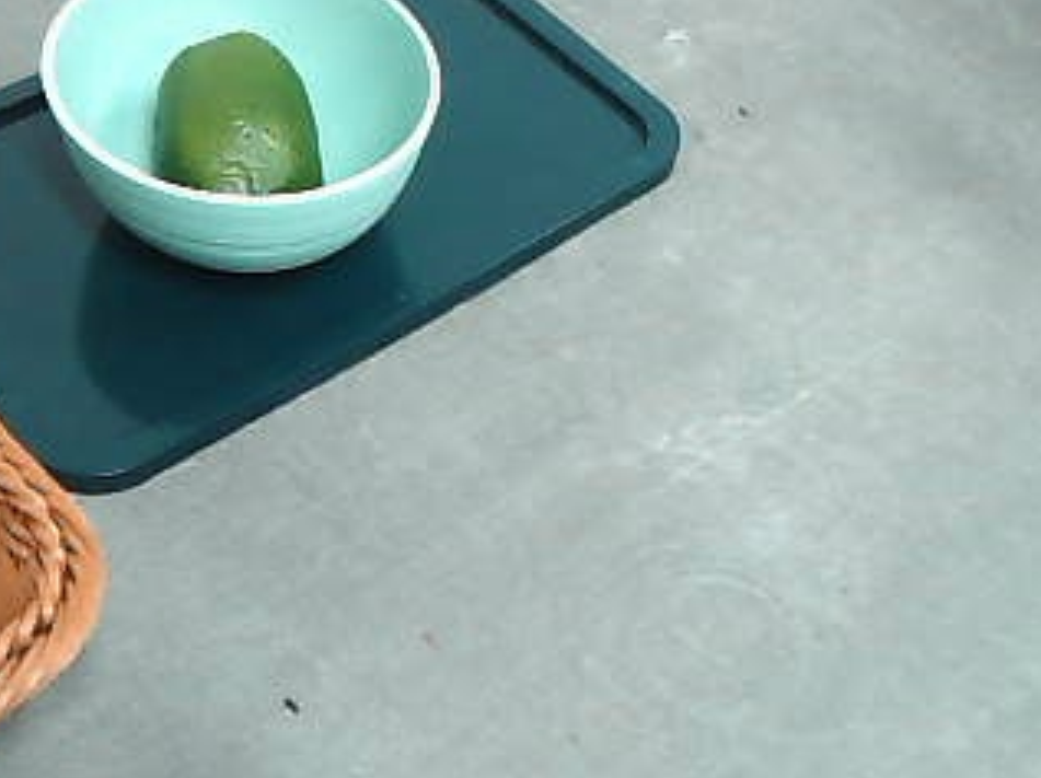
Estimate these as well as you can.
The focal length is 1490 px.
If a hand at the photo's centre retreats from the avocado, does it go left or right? right
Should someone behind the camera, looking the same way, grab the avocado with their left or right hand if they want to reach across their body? right
